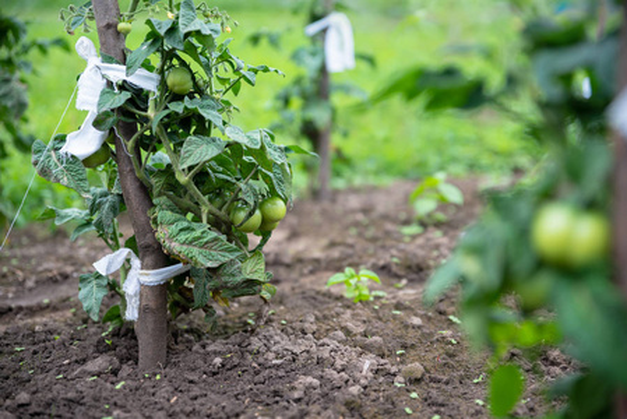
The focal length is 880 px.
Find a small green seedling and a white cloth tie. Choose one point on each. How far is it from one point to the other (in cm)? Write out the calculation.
Small green seedling: pixel (433, 199), depth ≈ 212.4 cm
White cloth tie: pixel (92, 94), depth ≈ 123.7 cm
Difference across the image ≈ 61.7 cm
Depth difference = 212.4 - 123.7 = 88.7 cm
Distance = √(difference across the image² + depth difference²) = √(61.7² + 88.7²) = 108.0 cm
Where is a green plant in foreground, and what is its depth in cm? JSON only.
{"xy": [355, 284], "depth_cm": 155.1}
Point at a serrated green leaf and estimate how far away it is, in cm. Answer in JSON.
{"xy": [193, 240], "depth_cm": 121.6}
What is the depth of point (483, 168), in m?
2.75
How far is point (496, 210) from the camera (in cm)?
92.6
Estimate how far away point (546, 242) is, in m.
0.87
